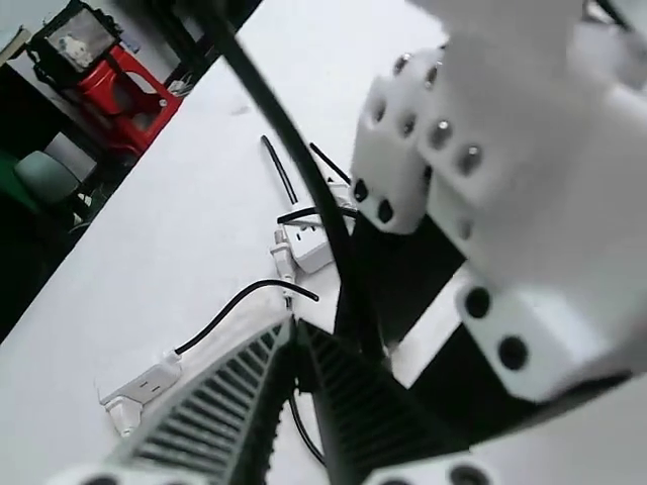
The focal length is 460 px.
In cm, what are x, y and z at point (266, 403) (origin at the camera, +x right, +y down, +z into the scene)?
(-1.0, 3.5, 9.7)

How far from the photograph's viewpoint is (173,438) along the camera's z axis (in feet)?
0.289

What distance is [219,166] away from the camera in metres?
0.368

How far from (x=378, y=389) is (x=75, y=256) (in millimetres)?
368

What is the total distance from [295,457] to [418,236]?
0.182 metres

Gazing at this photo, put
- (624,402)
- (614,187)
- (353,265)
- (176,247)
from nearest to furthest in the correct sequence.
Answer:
1. (614,187)
2. (353,265)
3. (624,402)
4. (176,247)

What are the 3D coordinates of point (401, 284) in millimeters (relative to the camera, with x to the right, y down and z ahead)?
(21, 11, 108)

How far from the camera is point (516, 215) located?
0.070 m

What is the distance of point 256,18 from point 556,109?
17.46 inches

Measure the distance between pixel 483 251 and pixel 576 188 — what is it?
1.9cm

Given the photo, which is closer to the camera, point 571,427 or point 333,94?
point 571,427

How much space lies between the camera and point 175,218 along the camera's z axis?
360 mm

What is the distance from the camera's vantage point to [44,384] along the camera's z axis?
13.35 inches

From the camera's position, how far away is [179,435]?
0.291ft

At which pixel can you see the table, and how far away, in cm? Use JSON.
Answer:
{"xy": [151, 253], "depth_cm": 35.4}

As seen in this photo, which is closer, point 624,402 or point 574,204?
point 574,204

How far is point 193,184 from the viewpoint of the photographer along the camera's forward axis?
37.1cm

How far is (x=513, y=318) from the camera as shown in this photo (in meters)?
0.070
